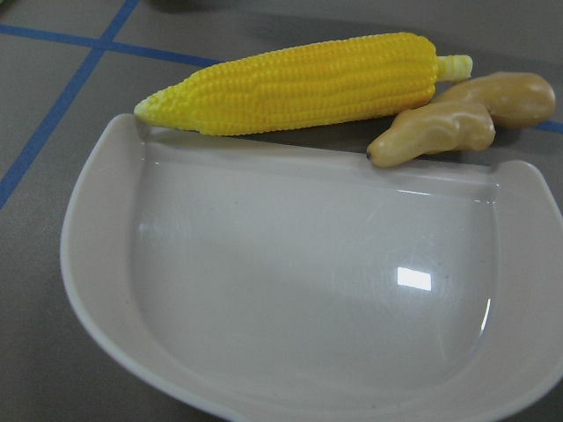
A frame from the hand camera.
Query: Find the distance between the surface at column 443, row 24 and the camera.
Result: 34.0 centimetres
Query: Check which of the surface at column 164, row 46 and the surface at column 135, row 403 is farther from the camera.
Result: the surface at column 164, row 46
Query: Tell me how far into the scene the surface at column 197, row 137 sits, measured from the camera.
Result: 25.3 centimetres
